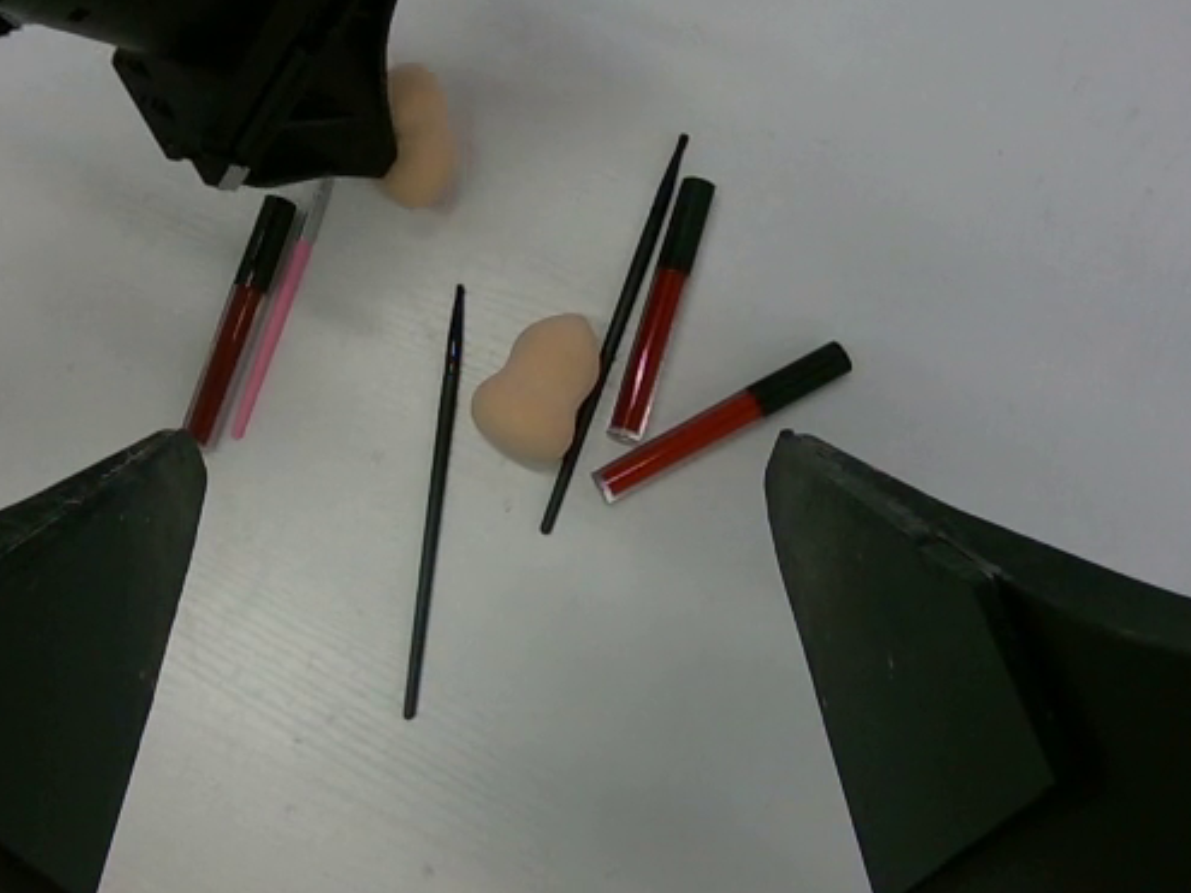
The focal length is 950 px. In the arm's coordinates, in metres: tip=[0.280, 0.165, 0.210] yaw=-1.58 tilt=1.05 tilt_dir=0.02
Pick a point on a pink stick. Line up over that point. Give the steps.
Pink stick: at (282, 311)
Spot straight below the gripper: (522, 485)
Gap right in the picture ≈ -0.092 m
Gap up in the picture ≈ 0.067 m
Picture right, in the arm's axes = (cos(yaw), sin(yaw)) = (cos(-1.58), sin(-1.58)) = (-0.009, -1.000)
Picture up, in the arm's axes = (-sin(yaw), cos(yaw)) = (1.000, -0.009)
Move = gap right × picture right + gap up × picture up = -0.092 × (-0.009, -1.000) + 0.067 × (1.000, -0.009) = (0.068, 0.091) m
Goal = tip + move = (0.280, 0.165) + (0.068, 0.091) = (0.348, 0.256) m
Length of the move = √(0.068² + 0.091²) = 0.114 m
Lined up to begin with (within 0.02 m)? 0.114 ≥ 0.02, so no
